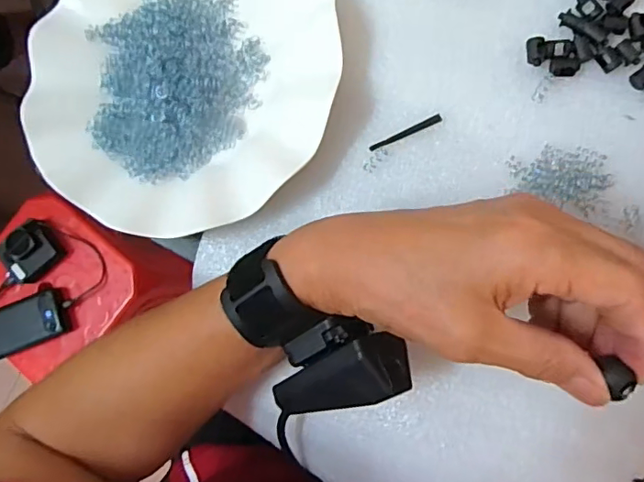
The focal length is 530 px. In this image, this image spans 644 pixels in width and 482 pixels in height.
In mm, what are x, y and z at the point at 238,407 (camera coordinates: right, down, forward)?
(-55, 111, 358)

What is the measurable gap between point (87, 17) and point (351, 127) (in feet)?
0.57

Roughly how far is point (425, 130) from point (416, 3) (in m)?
0.07

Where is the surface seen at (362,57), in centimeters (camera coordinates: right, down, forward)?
(2.3, -10.2, 29.3)

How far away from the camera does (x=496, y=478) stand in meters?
0.28

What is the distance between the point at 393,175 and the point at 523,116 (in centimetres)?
7.7

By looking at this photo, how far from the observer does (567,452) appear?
10.73 inches

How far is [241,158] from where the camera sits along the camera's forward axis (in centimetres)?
29.9

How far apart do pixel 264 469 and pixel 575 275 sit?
34.6 cm

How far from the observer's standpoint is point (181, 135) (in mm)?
301

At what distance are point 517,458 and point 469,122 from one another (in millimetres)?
180

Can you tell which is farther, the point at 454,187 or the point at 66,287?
the point at 66,287

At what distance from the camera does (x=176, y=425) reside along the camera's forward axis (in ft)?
0.97

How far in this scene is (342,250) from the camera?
0.726 feet

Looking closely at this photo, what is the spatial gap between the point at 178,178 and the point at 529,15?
0.22m

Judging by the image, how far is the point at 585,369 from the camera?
21.2cm

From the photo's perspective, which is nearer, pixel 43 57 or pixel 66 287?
pixel 43 57

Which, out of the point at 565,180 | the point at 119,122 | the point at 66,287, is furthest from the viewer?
the point at 66,287

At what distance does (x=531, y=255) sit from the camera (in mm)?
192

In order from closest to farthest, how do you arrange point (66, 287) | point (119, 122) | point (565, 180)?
1. point (565, 180)
2. point (119, 122)
3. point (66, 287)

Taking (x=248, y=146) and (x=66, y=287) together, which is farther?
(x=66, y=287)

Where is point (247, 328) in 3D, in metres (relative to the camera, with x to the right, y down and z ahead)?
(-0.034, 0.040, 0.246)

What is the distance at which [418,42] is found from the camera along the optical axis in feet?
0.99
